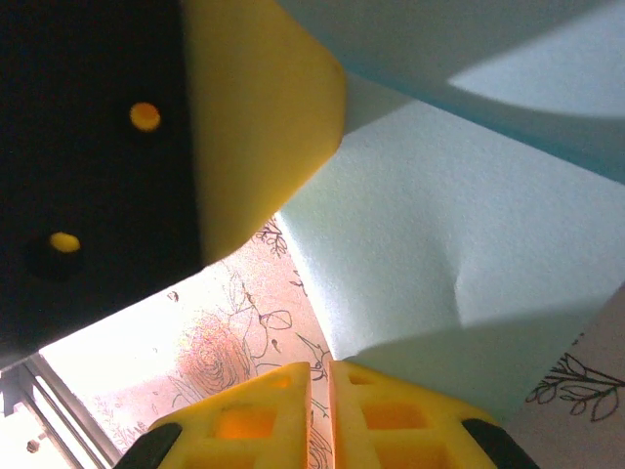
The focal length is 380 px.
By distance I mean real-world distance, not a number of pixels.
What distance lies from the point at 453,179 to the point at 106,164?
0.169ft

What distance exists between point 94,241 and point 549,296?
2.60 inches

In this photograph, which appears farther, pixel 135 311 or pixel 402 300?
pixel 135 311

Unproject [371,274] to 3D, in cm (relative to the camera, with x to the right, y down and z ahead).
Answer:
(1.1, 0.8, 7.6)

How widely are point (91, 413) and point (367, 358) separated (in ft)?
0.65

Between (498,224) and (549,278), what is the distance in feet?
0.04

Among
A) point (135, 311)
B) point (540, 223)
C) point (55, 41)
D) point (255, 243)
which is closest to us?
point (55, 41)

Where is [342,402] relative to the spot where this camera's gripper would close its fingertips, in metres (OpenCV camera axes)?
(0.004, -0.005, -0.023)

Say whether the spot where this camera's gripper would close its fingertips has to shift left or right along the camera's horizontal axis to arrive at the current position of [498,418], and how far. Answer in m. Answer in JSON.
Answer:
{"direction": "right", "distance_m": 0.033}

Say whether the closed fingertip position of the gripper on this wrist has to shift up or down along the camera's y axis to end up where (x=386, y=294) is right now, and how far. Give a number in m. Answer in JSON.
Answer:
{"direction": "up", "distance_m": 0.024}

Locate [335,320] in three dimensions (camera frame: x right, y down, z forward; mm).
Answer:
(5, 20, 87)

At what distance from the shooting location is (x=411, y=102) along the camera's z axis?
0.219 feet

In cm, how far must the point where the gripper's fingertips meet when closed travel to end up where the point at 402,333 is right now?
2.9

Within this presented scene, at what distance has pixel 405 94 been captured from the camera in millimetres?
70

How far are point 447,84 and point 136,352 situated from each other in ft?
0.51

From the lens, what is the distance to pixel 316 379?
10.5 centimetres

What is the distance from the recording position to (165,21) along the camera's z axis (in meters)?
0.04

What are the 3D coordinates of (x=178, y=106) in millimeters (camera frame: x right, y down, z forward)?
(-15, -13, 40)

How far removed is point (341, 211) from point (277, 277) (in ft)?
0.11

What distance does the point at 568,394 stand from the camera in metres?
0.07

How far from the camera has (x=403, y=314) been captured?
7.4cm

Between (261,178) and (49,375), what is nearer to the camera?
(261,178)

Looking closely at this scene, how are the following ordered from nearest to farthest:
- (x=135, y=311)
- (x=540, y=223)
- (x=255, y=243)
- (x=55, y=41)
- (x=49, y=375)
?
(x=55, y=41) → (x=540, y=223) → (x=255, y=243) → (x=135, y=311) → (x=49, y=375)

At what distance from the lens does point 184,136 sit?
42 mm

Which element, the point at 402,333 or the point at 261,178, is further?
the point at 402,333

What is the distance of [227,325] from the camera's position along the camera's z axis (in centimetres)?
12.0

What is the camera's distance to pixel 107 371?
18.0 centimetres
